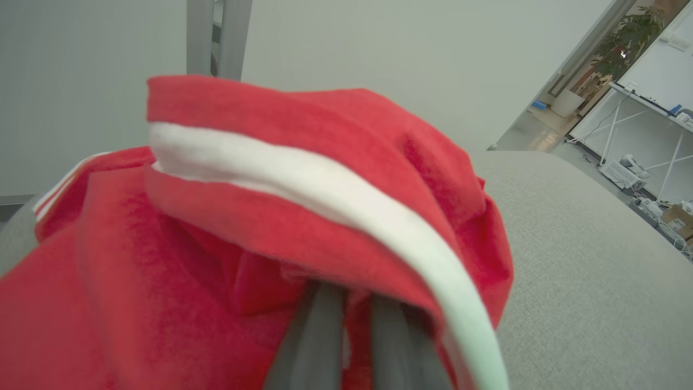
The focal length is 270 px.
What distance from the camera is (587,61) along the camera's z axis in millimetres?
3473

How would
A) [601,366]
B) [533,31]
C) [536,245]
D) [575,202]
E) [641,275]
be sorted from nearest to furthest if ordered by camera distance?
1. [601,366]
2. [536,245]
3. [641,275]
4. [575,202]
5. [533,31]

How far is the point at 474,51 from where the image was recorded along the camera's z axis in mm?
623

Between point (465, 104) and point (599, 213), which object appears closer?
point (599, 213)

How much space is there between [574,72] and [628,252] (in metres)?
4.66

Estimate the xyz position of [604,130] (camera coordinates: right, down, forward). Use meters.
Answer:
(2.778, -0.688, 2.734)

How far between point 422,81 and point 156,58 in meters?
0.52

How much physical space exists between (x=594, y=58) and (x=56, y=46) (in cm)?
508.7

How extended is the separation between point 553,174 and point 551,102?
14.895 ft

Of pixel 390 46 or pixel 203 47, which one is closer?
pixel 203 47

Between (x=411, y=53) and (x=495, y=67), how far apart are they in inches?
11.90

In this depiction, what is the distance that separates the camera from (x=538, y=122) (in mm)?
3296

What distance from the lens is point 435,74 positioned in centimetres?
62.3

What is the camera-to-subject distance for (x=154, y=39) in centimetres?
35.2

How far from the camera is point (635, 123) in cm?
250.3

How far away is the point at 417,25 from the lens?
20.11 inches

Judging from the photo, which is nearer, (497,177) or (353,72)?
(497,177)

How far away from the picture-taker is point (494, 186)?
36.8cm

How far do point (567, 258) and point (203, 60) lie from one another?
1.836ft

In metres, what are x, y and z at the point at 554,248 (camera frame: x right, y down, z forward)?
(0.241, 0.063, 0.299)

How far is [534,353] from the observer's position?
0.18 metres

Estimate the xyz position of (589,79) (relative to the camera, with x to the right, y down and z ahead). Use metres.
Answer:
(3.277, -1.549, 3.420)

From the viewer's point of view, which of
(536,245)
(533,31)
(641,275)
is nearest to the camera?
(536,245)
